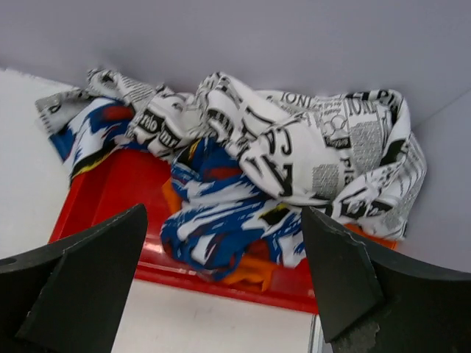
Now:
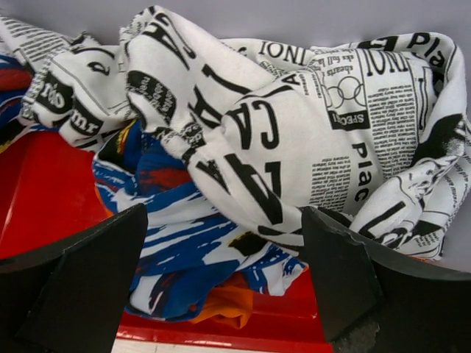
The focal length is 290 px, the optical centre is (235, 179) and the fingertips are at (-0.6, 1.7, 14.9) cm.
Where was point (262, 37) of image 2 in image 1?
[283, 90]
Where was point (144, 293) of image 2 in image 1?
[202, 247]
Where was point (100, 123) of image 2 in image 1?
[178, 140]
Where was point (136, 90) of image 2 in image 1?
[211, 118]
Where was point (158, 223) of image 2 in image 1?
[213, 202]
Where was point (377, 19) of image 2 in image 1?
[357, 81]
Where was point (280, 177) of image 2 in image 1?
[292, 172]
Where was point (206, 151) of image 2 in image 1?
[250, 153]
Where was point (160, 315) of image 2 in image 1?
[211, 264]
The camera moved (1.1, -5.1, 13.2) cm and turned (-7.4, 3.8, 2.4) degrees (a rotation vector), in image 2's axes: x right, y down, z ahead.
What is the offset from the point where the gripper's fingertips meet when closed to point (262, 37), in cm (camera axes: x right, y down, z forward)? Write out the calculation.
Same point in image 1: (283, 90)
Lens distortion: small
Corrected for the turn = (283, 90) rotated by (7.4, -3.8, -2.4) degrees = (261, 46)
Parallax in y = 46 - 37 = 9 px, too small to triangulate
Depth by eye ≈ 27.3 cm
Right of the camera = (x - centre x) * depth / focal length = (262 - 235) * 27.3 / 290 = 2.5 cm
Down from the camera = (y - centre y) * depth / focal length = (37 - 179) * 27.3 / 290 = -13.4 cm
From the fingertips = (right, down, depth) - fingertips = (2.5, -13.4, 27.3) - (-0.6, 1.7, 14.9) = (3.1, -15.1, 12.4) cm
Between the fingers? no
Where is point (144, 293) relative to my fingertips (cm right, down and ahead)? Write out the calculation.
Same point in image 1: (202, 247)
Lens distortion: small
Corrected for the turn = (202, 247) rotated by (7.4, -3.8, -2.4) degrees = (185, 211)
Parallax in y = 211 - 293 = -82 px
Pixels from centre = 211 - 179 = 32 px
Depth = (focal length * move down - pixels from centre * move ahead) / parallax = (290 * (-5.1) - 32 * 13.2) / (-82) = (-1479 - 422.4) / (-82) = -1901.4 / (-82) = 23.2 cm
Right of the camera = (x - centre x) * depth / focal length = (144 - 235) * 23.2 / 290 = -7.3 cm
Down from the camera = (y - centre y) * depth / focal length = (293 - 179) * 23.2 / 290 = 9.1 cm
From the fingertips = (right, down, depth) - fingertips = (-7.3, 9.1, 23.2) - (-0.6, 1.7, 14.9) = (-6.7, 7.4, 8.3) cm
Between the fingers? no
